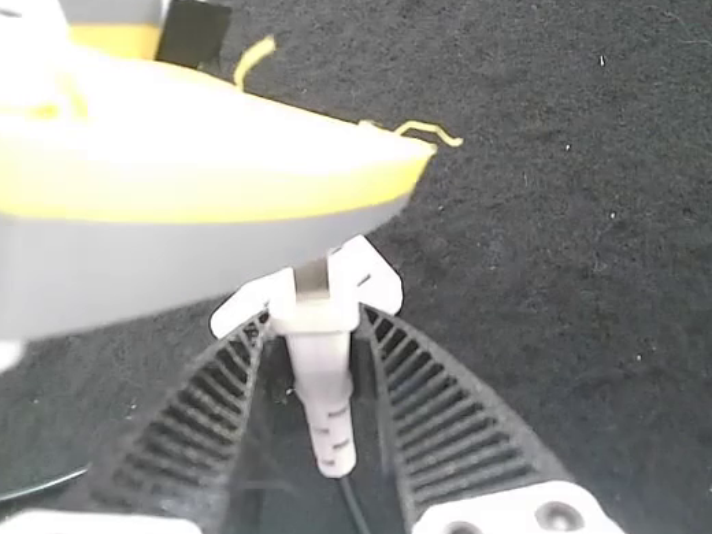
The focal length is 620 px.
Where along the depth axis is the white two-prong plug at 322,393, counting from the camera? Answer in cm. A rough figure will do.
roughly 12 cm

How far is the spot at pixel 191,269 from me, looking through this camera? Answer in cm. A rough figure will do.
roughly 6 cm

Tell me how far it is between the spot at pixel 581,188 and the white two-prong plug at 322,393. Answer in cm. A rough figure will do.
roughly 12 cm

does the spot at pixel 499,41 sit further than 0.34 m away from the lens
no

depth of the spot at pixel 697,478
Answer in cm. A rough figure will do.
roughly 17 cm

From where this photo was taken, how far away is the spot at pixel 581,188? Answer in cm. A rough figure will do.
roughly 20 cm

